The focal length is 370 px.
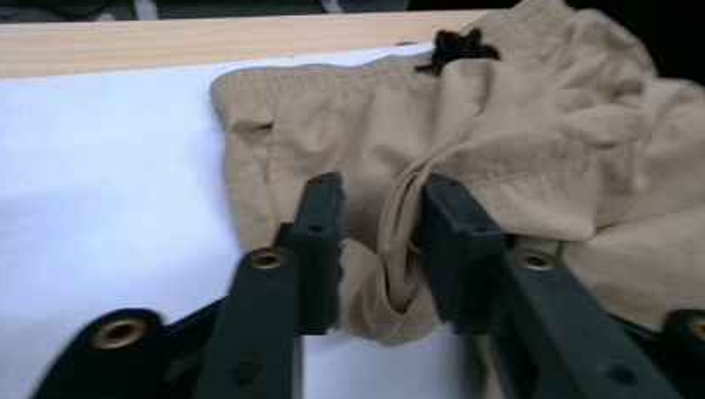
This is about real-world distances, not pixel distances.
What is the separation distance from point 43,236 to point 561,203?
235 millimetres

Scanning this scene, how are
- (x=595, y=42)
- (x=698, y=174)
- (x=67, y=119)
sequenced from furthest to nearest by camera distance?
(x=595, y=42)
(x=67, y=119)
(x=698, y=174)

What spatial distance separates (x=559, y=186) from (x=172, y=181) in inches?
7.74

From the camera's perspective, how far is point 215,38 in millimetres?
330

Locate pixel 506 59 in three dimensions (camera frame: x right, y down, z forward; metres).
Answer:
(0.127, -0.116, 0.306)

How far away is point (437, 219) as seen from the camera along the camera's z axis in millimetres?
90

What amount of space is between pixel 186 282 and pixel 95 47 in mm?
230

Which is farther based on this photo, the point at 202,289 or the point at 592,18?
the point at 592,18

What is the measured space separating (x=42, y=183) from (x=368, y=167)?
171 millimetres

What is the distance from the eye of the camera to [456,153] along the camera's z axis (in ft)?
0.45

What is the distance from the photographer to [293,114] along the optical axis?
226mm

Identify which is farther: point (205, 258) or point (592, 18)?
point (592, 18)

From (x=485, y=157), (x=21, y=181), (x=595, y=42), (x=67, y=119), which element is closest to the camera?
(x=485, y=157)

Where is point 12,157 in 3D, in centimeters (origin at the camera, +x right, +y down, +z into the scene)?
(-18.2, -2.3, 20.0)

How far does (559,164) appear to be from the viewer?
0.15 meters

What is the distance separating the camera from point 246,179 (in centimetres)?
20.3

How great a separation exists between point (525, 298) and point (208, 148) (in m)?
0.21

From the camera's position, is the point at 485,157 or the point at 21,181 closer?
the point at 485,157

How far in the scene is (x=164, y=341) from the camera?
6.1cm

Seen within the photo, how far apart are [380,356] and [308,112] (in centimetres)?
14.4

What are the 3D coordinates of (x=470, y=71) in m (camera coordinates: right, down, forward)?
(0.073, -0.079, 0.229)

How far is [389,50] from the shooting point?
1.121 ft

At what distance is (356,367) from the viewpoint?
17.2 centimetres
